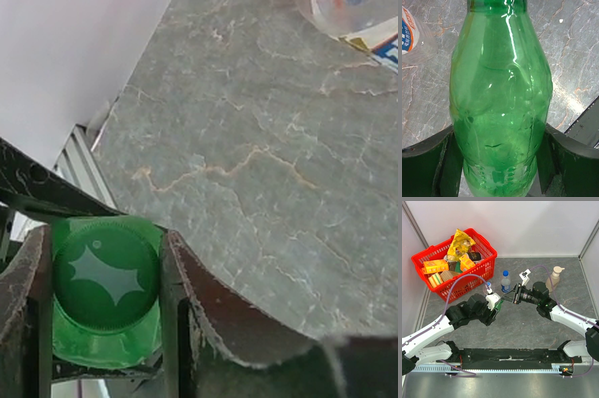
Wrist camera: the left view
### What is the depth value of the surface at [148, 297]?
About 14.0 centimetres

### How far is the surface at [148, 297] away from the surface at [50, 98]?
About 64.7 centimetres

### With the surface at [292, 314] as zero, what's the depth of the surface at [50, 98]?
About 33.8 centimetres

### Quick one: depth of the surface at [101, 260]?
About 13.9 centimetres

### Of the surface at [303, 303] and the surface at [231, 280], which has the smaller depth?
The surface at [303, 303]

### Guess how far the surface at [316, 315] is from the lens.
About 37.8 centimetres

